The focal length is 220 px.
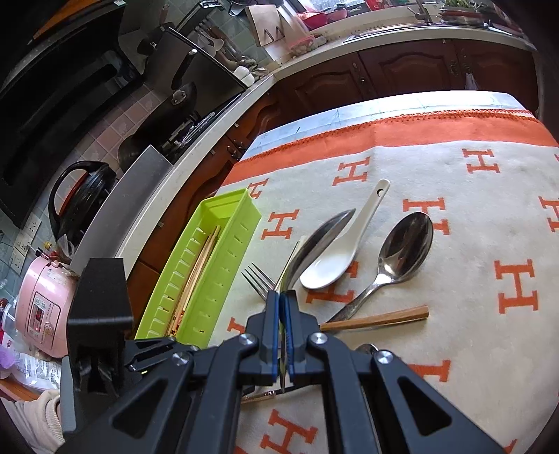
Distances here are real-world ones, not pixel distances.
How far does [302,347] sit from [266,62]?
112.4 cm

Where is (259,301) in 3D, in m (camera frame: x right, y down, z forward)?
(-0.022, 0.065, 0.220)

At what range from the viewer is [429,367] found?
0.336 ft

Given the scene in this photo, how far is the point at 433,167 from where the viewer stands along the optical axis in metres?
0.186

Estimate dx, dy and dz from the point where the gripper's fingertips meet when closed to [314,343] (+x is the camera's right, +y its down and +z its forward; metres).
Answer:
(0.012, 0.004, -0.053)

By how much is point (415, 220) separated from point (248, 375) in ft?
0.520

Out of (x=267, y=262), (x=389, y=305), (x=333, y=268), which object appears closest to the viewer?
(x=389, y=305)

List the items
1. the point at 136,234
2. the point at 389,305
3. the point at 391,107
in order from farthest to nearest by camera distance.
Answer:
the point at 136,234 > the point at 391,107 > the point at 389,305

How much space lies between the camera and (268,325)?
3.47 inches

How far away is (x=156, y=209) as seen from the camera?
39.7cm

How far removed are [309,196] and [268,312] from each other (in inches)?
7.97

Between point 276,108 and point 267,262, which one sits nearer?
point 267,262

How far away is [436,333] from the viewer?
0.371 feet

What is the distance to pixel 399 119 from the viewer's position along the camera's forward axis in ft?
0.841

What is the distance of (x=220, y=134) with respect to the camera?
0.514m

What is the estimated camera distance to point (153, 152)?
427mm

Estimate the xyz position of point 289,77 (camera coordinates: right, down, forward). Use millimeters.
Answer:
(36, -643, 662)

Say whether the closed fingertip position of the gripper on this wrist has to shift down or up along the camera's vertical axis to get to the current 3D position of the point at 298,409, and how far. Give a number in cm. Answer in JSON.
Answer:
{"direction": "down", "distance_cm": 10.0}

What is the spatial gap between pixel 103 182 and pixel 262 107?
0.576 meters

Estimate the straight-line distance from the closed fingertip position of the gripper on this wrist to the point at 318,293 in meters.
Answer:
0.070

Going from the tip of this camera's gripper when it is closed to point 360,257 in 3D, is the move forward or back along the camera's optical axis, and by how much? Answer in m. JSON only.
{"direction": "forward", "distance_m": 0.056}

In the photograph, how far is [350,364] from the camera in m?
0.063

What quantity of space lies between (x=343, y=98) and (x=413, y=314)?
82.1 centimetres

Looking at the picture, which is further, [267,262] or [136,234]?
[136,234]

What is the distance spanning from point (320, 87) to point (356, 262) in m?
0.782

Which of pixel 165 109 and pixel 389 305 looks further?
pixel 165 109

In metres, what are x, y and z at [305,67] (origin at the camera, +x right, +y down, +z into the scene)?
(0.094, -0.648, 0.599)
